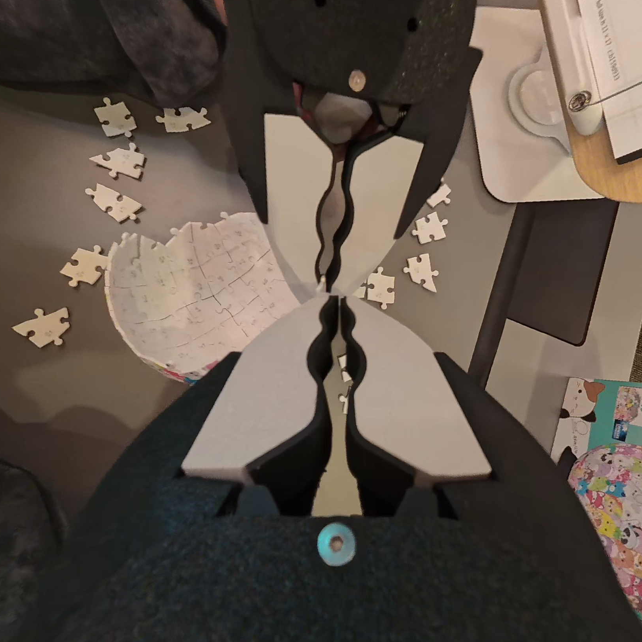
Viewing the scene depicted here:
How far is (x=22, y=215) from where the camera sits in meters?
0.29

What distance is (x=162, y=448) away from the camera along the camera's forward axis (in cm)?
6.9

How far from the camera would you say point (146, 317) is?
0.24 metres

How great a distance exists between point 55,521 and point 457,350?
0.38 m

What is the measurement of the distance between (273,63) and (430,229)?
24.6 centimetres

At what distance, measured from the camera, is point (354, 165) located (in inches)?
5.01

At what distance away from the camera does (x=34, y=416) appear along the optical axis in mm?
273

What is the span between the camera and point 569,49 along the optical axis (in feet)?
0.65

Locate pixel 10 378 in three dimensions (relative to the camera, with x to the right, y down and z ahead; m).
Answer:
(-0.249, 0.046, 0.275)

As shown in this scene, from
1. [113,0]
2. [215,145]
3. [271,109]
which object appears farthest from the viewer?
[215,145]

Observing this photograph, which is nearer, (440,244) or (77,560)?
(77,560)

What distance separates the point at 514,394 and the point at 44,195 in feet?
1.55

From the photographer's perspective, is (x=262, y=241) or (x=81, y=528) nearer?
(x=81, y=528)

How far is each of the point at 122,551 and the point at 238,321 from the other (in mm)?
241

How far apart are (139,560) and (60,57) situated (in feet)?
1.18

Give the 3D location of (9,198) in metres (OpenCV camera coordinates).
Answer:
(-0.261, -0.104, 0.288)

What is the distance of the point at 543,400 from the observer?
1.025ft

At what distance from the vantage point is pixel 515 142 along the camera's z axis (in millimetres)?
334

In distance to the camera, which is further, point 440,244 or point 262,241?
point 440,244

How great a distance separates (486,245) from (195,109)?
317mm

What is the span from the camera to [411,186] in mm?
133

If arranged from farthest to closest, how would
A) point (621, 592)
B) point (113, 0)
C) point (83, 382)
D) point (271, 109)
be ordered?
1. point (83, 382)
2. point (113, 0)
3. point (271, 109)
4. point (621, 592)

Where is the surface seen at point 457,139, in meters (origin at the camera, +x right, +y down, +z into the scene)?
(0.056, -0.073, 0.124)
